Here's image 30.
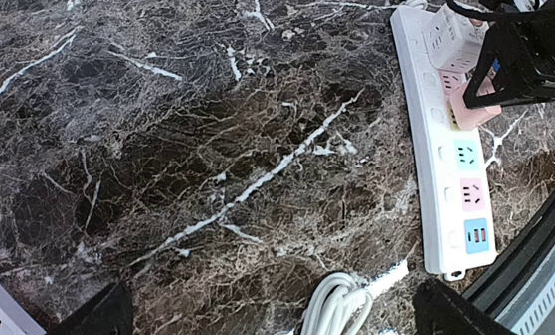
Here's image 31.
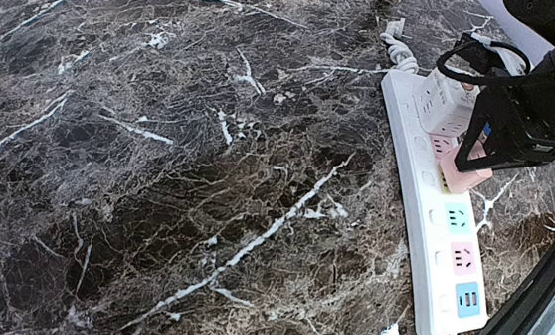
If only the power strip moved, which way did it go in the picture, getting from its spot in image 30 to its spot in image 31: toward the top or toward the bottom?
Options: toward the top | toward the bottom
toward the bottom
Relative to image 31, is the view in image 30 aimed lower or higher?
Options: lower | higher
lower
